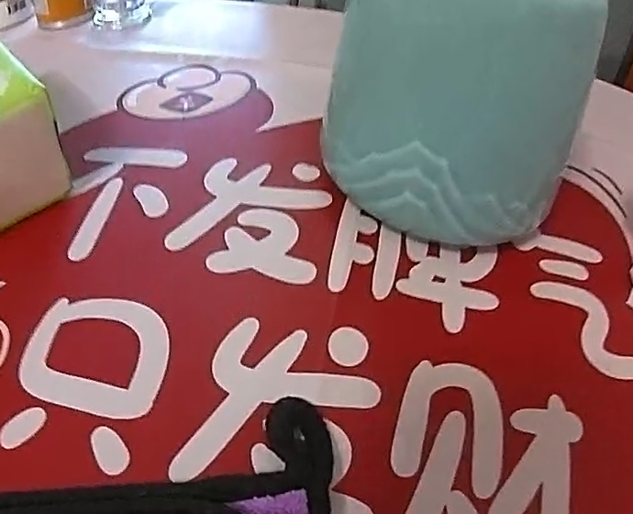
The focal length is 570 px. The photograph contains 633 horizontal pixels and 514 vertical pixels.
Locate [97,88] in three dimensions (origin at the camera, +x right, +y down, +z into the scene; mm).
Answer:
(-134, -113, 329)

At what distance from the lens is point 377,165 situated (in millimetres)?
225

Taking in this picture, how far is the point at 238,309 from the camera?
0.699 ft

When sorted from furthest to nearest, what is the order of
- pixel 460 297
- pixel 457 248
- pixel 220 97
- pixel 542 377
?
pixel 220 97
pixel 457 248
pixel 460 297
pixel 542 377

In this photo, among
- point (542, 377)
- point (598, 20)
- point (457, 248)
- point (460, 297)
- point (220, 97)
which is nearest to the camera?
point (598, 20)

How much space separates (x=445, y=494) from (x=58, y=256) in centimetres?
18.4

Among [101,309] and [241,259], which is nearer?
[101,309]

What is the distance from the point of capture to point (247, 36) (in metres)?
0.387

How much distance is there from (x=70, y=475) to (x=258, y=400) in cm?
6.9

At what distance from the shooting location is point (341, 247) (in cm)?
24.1

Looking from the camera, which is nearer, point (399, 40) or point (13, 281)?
point (399, 40)

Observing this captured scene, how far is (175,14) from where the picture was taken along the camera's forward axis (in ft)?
1.364

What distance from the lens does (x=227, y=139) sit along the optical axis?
11.46 inches

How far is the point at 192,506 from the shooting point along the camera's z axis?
14.4cm

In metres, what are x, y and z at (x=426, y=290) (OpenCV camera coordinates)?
(0.045, 0.013, 0.228)

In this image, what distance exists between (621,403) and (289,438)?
137mm

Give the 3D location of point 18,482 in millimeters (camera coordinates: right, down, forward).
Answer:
(-100, 71, 156)

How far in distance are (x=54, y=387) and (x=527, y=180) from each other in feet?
0.649

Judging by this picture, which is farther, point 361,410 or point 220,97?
point 220,97

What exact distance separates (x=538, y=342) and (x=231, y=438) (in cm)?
12.9

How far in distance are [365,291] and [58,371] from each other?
0.403ft

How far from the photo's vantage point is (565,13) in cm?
16.9

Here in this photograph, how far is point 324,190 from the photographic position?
26.6 centimetres
